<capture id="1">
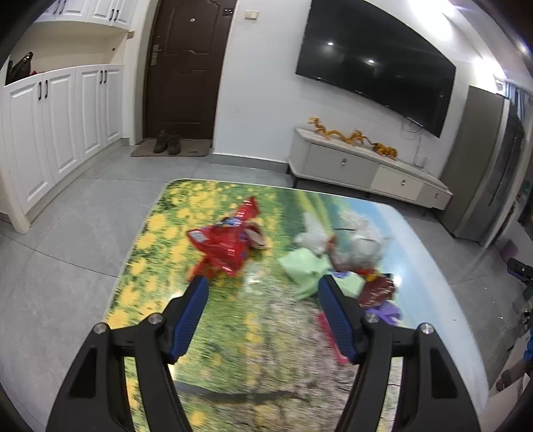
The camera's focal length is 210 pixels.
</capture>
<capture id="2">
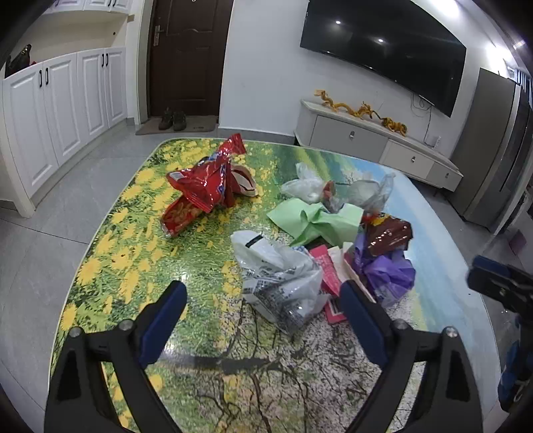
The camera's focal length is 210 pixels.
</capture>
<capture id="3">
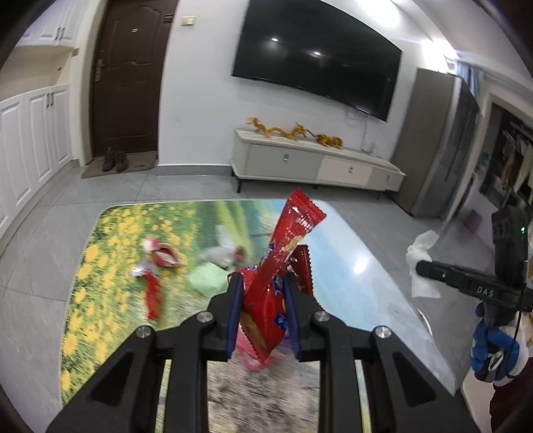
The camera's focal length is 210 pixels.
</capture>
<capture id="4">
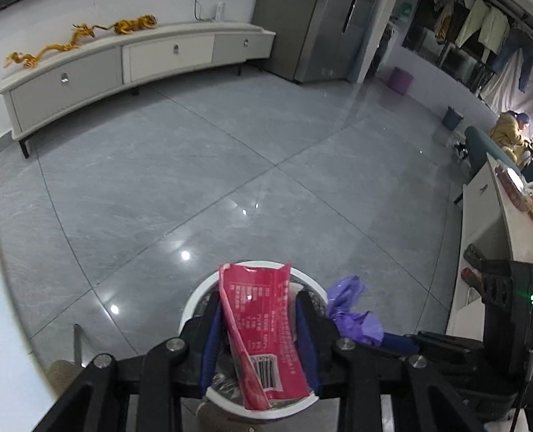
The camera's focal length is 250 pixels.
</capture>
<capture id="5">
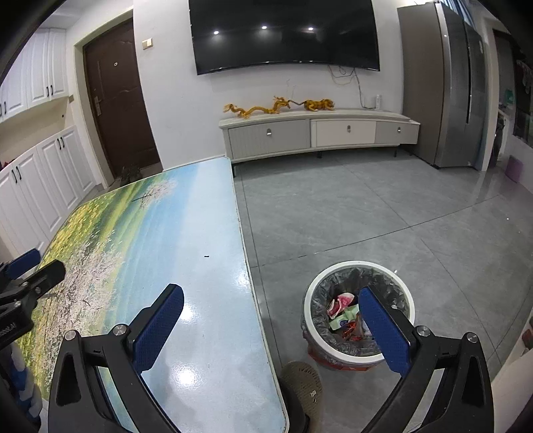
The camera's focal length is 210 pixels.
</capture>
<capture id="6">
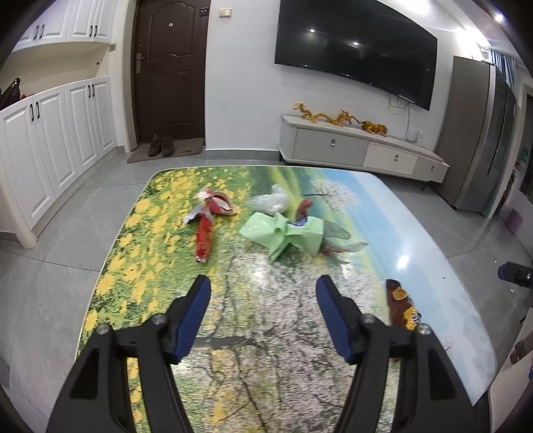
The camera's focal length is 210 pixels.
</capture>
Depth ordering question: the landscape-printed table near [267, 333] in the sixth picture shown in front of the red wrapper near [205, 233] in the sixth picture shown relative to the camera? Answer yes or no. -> Yes
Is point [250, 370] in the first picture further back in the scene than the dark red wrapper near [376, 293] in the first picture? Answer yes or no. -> No
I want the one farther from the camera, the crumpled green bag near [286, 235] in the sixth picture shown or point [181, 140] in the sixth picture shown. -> Point [181, 140] in the sixth picture shown
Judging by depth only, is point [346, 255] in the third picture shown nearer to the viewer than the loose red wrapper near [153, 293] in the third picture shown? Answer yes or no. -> No
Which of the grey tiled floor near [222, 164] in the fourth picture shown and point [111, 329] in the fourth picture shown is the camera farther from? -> The grey tiled floor near [222, 164] in the fourth picture shown
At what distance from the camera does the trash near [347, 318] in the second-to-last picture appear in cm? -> 43.1 centimeters
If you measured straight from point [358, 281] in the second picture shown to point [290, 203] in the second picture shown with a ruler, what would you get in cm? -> 11.2 centimeters
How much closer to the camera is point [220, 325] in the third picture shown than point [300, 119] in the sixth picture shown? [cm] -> 125.8 centimeters
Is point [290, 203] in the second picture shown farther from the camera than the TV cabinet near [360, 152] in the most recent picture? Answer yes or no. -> No
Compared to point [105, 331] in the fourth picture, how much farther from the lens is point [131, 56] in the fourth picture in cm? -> 45.4 centimeters
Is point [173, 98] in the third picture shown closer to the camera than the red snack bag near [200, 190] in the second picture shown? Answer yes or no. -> No
